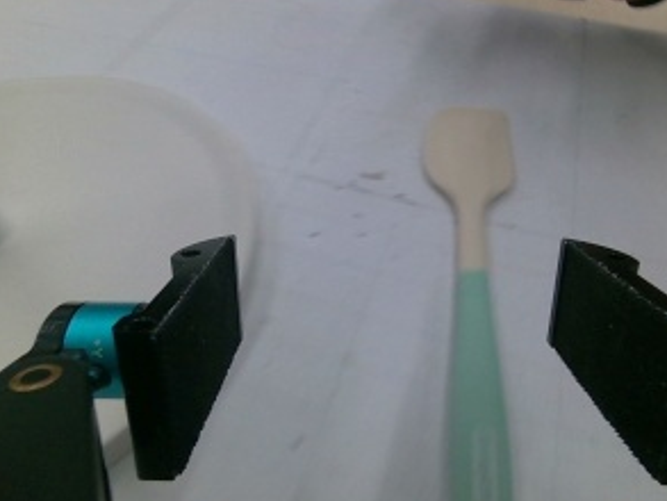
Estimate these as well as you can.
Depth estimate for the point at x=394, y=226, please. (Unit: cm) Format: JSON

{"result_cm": 20.8}

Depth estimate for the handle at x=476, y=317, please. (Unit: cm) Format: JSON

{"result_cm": 18.1}

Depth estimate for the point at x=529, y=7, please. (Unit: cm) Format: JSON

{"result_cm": 34.0}

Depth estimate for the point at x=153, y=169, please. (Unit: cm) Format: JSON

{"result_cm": 22.2}

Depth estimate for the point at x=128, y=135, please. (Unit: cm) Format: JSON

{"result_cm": 23.9}

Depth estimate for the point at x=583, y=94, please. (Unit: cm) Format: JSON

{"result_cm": 27.6}

